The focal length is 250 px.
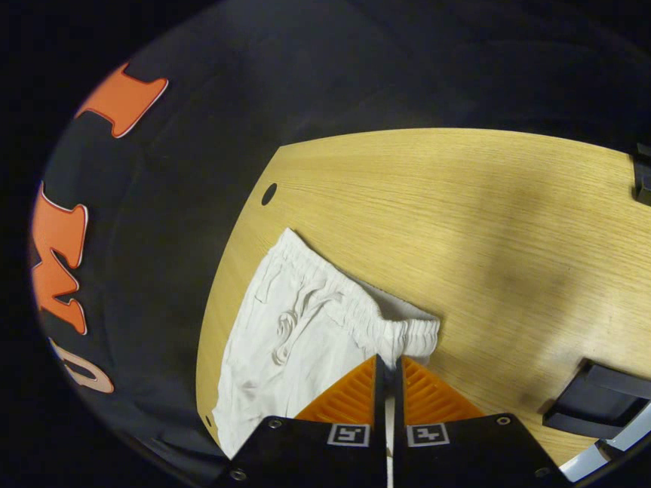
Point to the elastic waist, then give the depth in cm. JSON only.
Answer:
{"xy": [352, 311], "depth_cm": 18.7}

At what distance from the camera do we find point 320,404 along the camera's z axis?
0.276 feet

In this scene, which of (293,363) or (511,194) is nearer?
(511,194)

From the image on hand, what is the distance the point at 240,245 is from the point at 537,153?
50.2 centimetres

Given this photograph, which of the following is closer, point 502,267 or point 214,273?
point 502,267

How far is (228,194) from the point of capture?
0.532 m

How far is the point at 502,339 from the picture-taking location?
4.06 inches

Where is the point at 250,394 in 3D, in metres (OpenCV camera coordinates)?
(-0.127, 0.237, 0.276)

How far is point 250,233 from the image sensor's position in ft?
1.512

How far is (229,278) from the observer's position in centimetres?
47.3

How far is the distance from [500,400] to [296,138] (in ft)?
2.136

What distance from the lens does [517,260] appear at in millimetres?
113

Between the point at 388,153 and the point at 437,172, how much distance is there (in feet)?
0.258

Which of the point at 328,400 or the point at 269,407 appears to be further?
the point at 269,407

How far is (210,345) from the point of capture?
49.5cm

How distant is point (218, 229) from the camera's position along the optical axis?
547 millimetres

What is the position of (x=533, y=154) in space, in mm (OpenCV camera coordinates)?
(149, -82, 119)

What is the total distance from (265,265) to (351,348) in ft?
0.696
